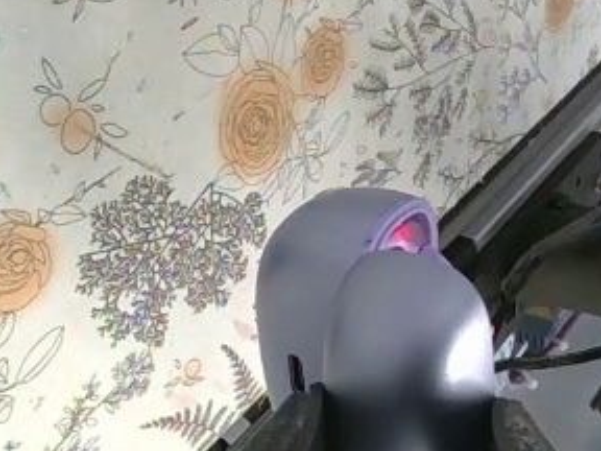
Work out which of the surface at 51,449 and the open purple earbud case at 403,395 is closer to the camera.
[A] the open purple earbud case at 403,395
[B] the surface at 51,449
A
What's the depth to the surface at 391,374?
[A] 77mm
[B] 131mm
B
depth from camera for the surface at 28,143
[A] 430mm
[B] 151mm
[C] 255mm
C
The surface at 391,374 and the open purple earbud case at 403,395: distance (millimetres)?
4mm
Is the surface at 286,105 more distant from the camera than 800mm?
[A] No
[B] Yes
A
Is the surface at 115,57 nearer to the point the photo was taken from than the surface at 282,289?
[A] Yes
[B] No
B
